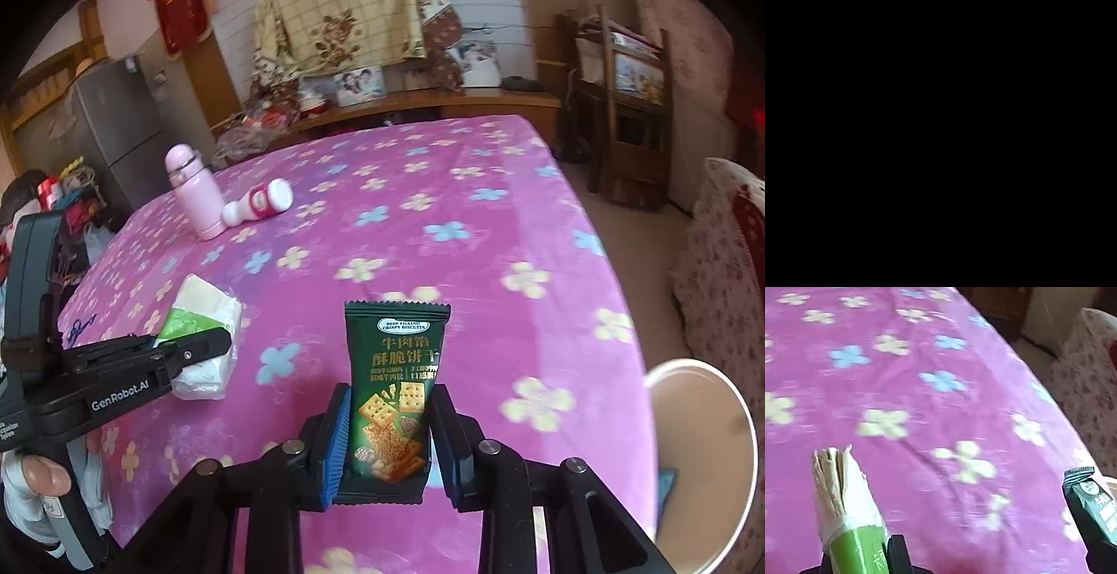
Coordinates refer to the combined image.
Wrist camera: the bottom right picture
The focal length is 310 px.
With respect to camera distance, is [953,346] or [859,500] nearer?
[859,500]

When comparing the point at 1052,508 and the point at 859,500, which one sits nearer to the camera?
the point at 859,500

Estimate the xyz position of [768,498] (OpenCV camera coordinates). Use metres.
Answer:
(-0.103, 0.040, 0.160)

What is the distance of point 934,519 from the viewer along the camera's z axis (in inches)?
7.63

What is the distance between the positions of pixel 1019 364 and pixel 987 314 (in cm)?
108.9

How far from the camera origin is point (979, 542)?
0.635 feet

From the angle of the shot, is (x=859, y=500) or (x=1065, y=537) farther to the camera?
(x=1065, y=537)

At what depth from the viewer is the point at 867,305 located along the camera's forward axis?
385mm

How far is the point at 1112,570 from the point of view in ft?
0.416

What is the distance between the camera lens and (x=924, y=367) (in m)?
0.312

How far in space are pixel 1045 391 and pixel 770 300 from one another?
371 mm

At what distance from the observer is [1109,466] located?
2.593 ft

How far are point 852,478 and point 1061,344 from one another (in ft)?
5.762

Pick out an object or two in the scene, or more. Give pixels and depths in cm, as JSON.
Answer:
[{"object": "tissue pack", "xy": [857, 563], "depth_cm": 8.1}, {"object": "pink flowered bedspread", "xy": [772, 333], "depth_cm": 27.8}]

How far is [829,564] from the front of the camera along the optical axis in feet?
0.288

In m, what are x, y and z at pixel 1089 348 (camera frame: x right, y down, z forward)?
(0.473, -0.256, 0.850)

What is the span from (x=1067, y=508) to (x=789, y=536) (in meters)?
0.221

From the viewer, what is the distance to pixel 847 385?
0.254 meters
